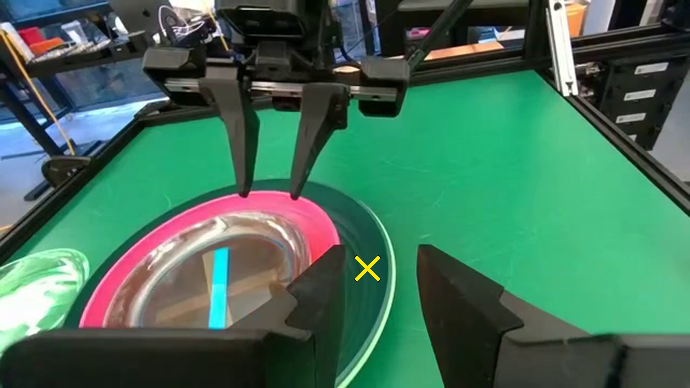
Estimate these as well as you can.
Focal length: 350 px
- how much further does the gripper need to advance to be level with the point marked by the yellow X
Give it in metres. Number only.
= 0.14
